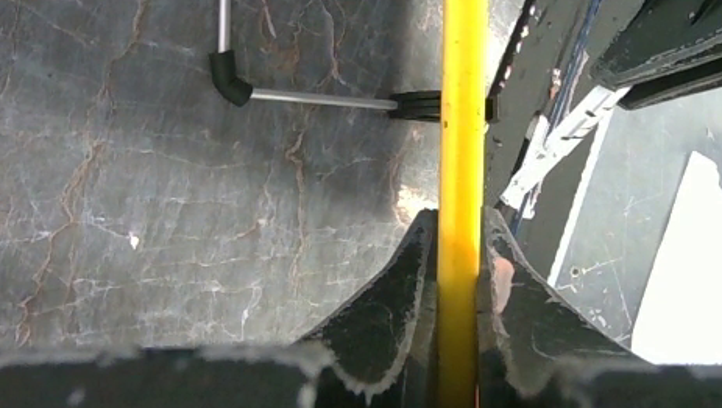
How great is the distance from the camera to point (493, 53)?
419 millimetres

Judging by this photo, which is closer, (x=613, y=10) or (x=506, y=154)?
(x=506, y=154)

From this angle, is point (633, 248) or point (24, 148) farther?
point (633, 248)

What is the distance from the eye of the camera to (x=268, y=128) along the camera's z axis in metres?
0.322

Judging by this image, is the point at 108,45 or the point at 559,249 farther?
the point at 559,249

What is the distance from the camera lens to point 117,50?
276 mm

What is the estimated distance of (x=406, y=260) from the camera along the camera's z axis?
0.114 metres

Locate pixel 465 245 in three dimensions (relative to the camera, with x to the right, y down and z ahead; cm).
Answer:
(1.6, 0.6, 10.4)

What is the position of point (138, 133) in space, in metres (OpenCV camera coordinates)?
(-0.088, -0.029, 0.285)

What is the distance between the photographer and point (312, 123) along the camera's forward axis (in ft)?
1.105

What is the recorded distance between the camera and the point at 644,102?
9.08 inches

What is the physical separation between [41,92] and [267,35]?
97mm

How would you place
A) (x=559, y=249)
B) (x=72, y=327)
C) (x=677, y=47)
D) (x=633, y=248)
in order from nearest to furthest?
(x=677, y=47) → (x=72, y=327) → (x=559, y=249) → (x=633, y=248)

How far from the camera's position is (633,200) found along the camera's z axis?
54.7 centimetres

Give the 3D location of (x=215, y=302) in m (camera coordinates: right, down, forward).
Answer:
(-0.063, 0.043, 0.318)

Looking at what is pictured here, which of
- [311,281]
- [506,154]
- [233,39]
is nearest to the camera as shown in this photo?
[233,39]

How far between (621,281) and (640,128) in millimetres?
130

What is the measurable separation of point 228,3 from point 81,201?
0.101 metres

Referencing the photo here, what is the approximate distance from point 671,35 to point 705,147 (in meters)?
0.481

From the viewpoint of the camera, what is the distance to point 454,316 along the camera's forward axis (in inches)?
4.05

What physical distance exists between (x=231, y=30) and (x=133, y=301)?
121 millimetres

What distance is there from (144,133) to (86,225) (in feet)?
0.135

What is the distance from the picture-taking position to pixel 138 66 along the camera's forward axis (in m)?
0.281
